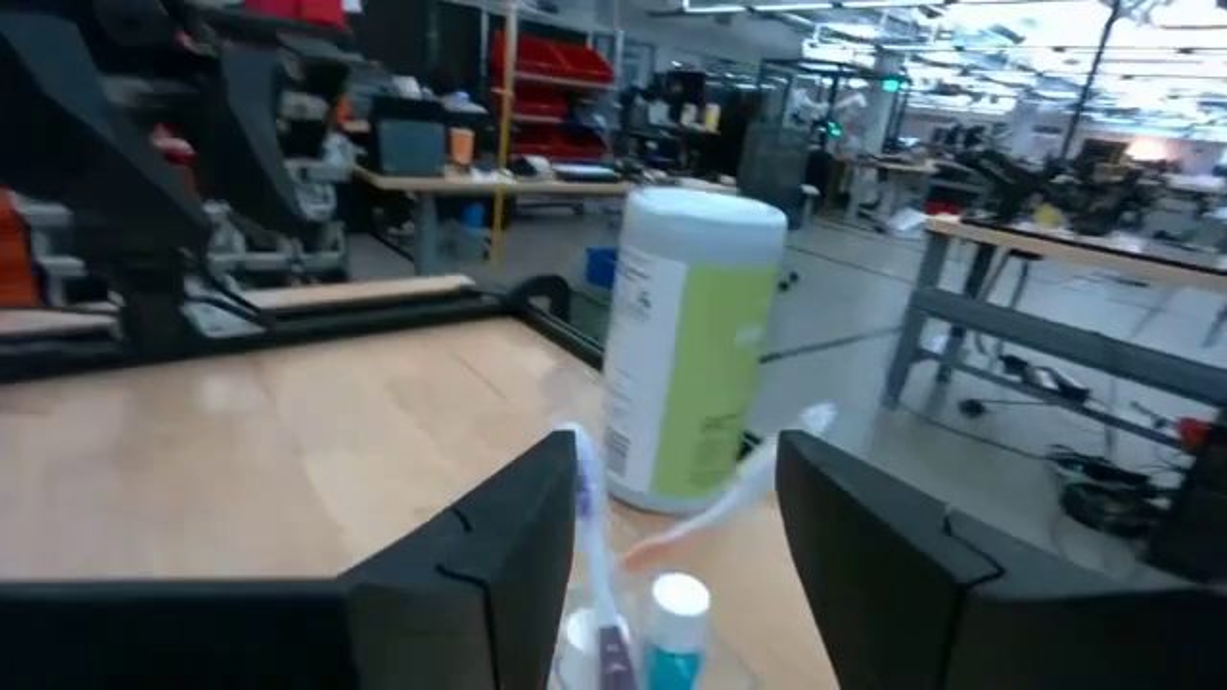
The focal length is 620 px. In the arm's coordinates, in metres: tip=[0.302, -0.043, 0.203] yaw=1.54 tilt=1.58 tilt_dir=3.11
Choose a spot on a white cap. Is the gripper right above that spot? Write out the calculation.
White cap: pixel (679, 610)
Spot straight below the gripper: below the image
Gap right in the image ≈ 0.022 m
Gap up in the image ≈ 0.089 m
Image right, in the arm's axes = (cos(yaw), sin(yaw)) = (cos(1.54), sin(1.54)) = (0.031, 1.000)
Image up, in the arm's axes = (-sin(yaw), cos(yaw)) = (-1.000, 0.031)
Move = gap right × image right + gap up × image up = 0.022 × (0.031, 1.000) + 0.089 × (-1.000, 0.031) = (-0.088, 0.025) m
New position = tip + move = (0.302, -0.043) + (-0.088, 0.025) = (0.214, -0.018) m
Length of the move = √((-0.088)² + 0.025²) = 0.091 m
Lined up (within 0.02 m)? 0.091 ≥ 0.02, so no
